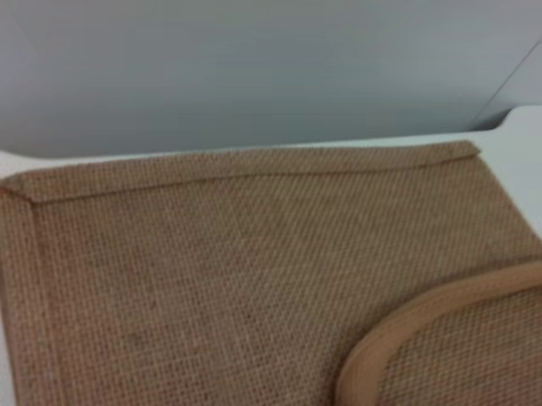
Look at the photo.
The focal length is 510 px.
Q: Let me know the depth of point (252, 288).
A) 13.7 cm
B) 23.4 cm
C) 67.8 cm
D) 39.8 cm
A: B
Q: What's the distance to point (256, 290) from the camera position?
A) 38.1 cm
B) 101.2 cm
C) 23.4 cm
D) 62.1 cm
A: C
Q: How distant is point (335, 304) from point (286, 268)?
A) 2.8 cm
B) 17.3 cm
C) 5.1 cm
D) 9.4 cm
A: A
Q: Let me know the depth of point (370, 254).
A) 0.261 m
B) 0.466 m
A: A
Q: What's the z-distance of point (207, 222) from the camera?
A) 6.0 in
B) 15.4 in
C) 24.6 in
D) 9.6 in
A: D
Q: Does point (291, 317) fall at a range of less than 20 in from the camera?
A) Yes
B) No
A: A
